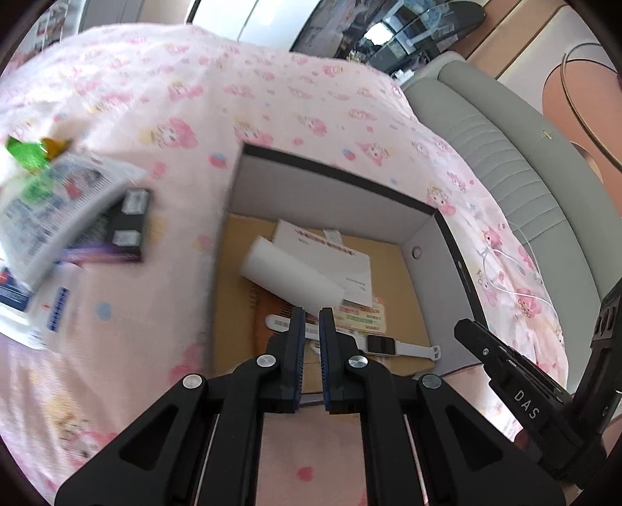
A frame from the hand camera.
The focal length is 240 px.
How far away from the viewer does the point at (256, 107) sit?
46.1cm

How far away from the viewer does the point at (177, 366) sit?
17.0cm

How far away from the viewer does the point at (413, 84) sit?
94.0cm

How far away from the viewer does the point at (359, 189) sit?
28.7cm

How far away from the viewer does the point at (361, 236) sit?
36.3cm

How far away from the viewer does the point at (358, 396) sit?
6.6cm

